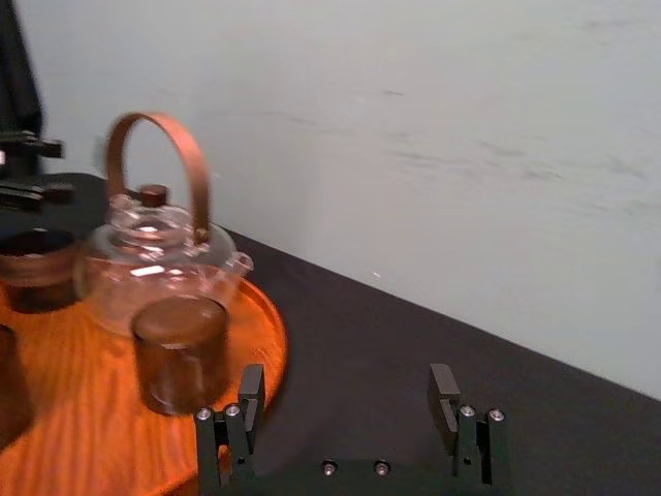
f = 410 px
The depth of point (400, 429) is 29.2 cm.
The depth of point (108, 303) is 33.3 cm.
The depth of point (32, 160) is 91.8 cm.
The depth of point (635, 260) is 34.7 cm.
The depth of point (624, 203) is 34.1 cm.
